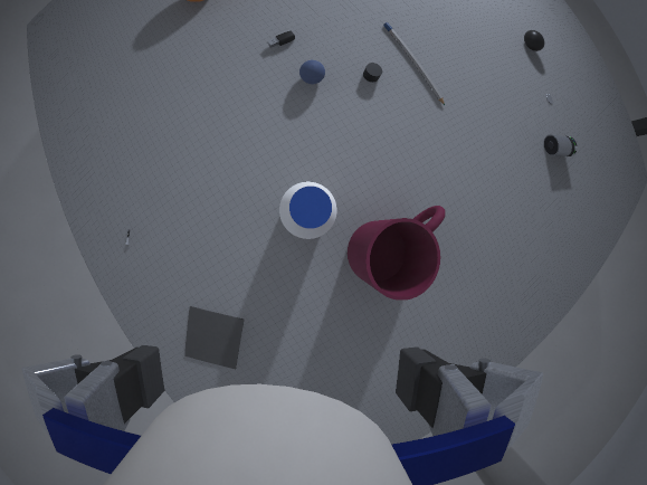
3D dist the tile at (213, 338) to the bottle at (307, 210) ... 7.6 inches.
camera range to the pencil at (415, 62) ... 11.5 inches.
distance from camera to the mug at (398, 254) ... 11.8 inches.
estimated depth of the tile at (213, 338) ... 11.1 inches.
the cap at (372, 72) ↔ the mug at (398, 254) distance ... 8.3 inches.
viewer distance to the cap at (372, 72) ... 10.9 inches.
